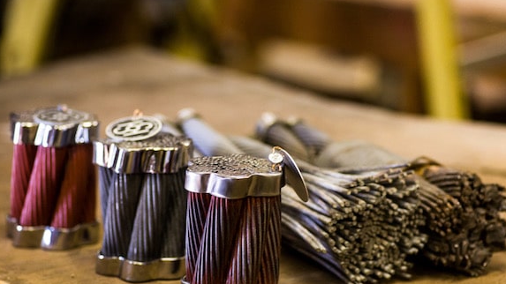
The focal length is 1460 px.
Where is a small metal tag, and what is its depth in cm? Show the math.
Pixel: (290, 172)
Edge pixels: (274, 146), (307, 200)
Apparent size = √((307 − 274)² + (200 − 146)²) = 63 px
True size ≈ 4.4 cm
Distance from the camera = focal length × true size / apparent size = 1460 × 4.4 / 63 = 102.0 cm
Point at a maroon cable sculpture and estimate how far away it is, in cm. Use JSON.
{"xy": [235, 234], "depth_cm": 100.9}
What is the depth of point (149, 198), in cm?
107.0
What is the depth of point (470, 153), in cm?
147.0
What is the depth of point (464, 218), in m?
1.10
